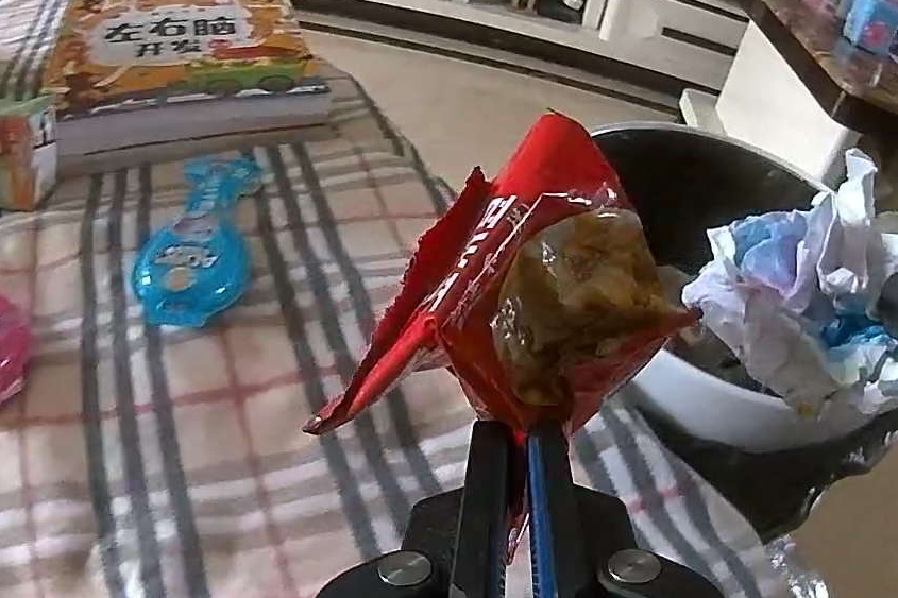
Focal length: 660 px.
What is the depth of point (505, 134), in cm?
137.9
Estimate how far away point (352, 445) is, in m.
0.200
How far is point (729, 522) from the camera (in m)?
0.201
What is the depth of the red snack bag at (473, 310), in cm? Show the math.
Actual span ≈ 4.4 cm
Endpoints: (416, 249), (581, 425)
Apparent span = sqrt((581 - 416)^2 + (425 - 249)^2) = 241 px
Distance from the camera = focal length * actual span / apparent span = 660 * 4.4 / 241 = 12.0 cm
